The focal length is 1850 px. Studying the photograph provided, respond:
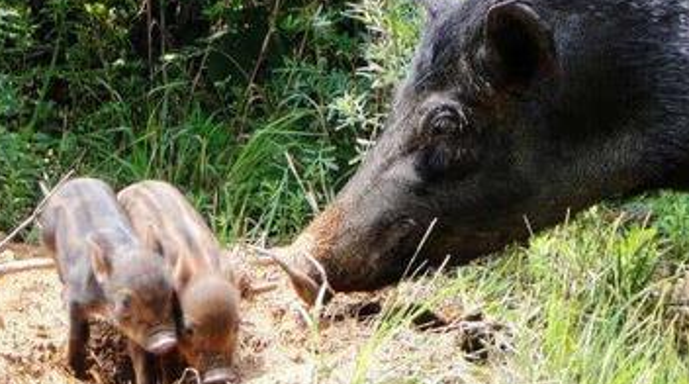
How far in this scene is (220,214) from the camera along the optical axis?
7781 millimetres

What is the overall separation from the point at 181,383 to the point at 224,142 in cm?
249

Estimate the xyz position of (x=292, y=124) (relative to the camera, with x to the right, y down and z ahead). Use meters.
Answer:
(-0.24, -0.31, 8.38)

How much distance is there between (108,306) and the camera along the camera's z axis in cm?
580

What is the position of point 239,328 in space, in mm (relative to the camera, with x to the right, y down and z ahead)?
(-345, 448, 6094)

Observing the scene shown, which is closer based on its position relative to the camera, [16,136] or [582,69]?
[582,69]

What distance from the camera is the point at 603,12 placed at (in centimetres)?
590

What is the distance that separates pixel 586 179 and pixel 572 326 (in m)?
0.51

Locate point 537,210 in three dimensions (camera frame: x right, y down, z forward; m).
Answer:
(0.64, 0.06, 6.12)

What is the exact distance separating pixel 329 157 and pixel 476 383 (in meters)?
2.76

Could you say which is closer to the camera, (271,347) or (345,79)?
(271,347)

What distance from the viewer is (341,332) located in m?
6.31

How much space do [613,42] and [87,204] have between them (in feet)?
6.05

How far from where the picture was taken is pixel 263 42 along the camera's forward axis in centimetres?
875

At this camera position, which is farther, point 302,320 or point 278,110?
point 278,110

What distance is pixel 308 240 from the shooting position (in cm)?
614

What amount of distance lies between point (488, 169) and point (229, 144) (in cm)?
235

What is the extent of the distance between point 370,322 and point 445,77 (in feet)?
3.06

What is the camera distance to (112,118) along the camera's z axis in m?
8.44

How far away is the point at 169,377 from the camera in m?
5.99

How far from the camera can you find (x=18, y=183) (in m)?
7.68
